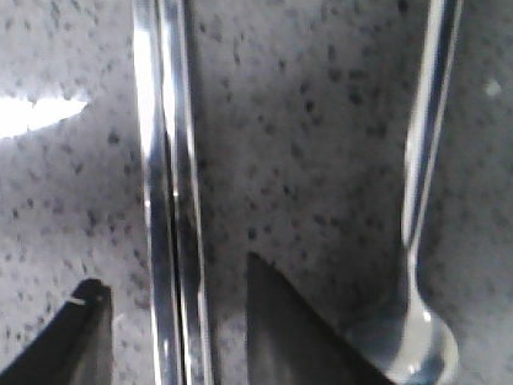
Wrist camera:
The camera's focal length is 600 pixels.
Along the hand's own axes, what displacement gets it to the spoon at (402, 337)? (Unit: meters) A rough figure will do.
It's 0.05m to the right, 0.02m down and 0.02m forward.

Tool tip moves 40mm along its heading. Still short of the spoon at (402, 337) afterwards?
No

